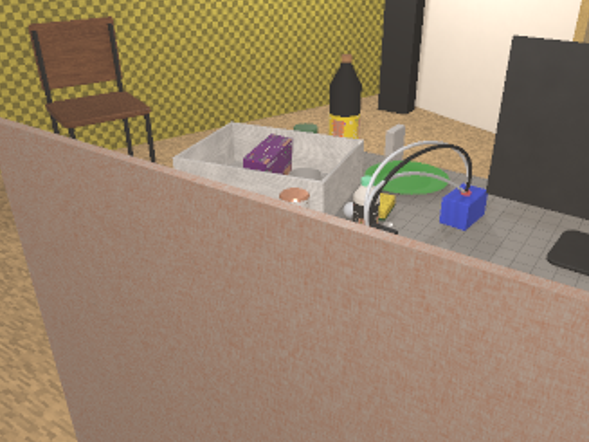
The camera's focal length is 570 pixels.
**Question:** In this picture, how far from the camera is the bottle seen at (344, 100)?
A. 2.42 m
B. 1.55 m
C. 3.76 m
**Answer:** B.

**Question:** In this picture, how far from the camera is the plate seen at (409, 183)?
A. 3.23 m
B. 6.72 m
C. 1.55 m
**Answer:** C.

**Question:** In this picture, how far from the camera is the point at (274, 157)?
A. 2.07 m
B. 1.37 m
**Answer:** B.

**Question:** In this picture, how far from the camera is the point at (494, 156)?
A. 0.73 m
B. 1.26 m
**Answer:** B.

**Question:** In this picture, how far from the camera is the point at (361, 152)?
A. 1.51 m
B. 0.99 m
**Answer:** A.

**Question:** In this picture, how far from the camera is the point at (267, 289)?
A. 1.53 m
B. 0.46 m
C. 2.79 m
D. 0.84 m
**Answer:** D.

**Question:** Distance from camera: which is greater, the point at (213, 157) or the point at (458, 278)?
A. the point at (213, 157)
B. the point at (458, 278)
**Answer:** A.

